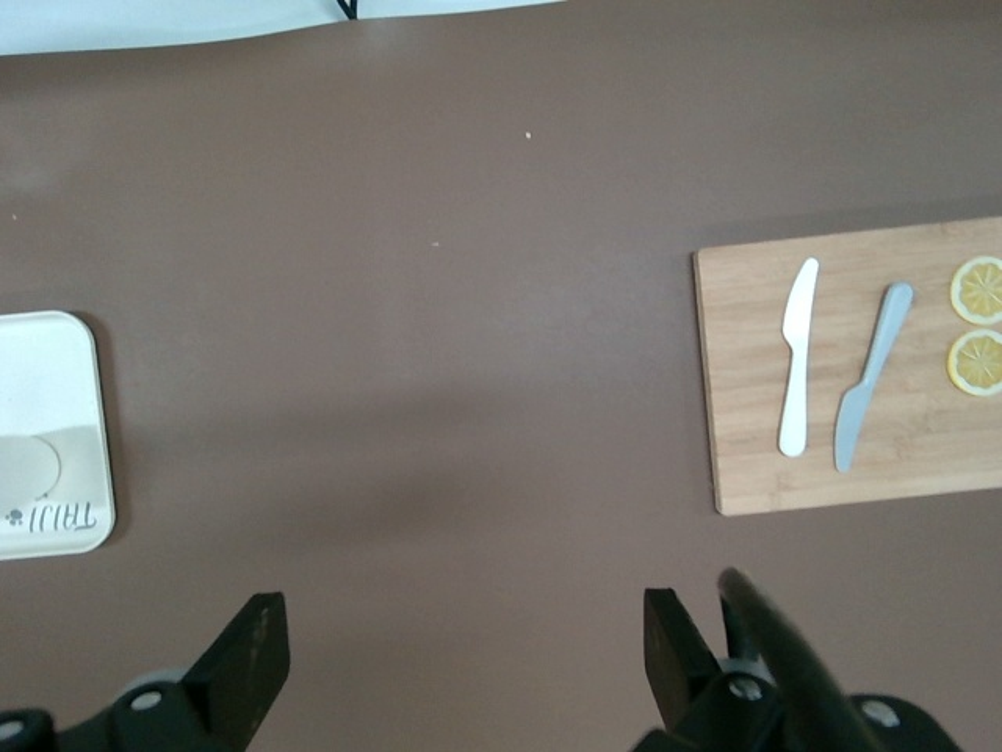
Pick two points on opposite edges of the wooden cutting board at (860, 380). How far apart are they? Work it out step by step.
Actual span ~ 23.9 cm
Edge pixels: (846, 234), (872, 500)
Apparent span = sqrt((872 - 846)**2 + (500 - 234)**2) = 267 px
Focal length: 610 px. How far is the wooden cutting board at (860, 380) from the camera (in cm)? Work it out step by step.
Depth = focal length * actual span / apparent span = 610 * 23.9 / 267 = 54.6 cm
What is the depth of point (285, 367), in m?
0.547
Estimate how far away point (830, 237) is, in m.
0.529
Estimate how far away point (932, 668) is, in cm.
55.1
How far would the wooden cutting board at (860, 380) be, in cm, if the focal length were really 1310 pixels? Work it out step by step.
Depth = focal length * actual span / apparent span = 1310 * 23.9 / 267 = 117.3 cm
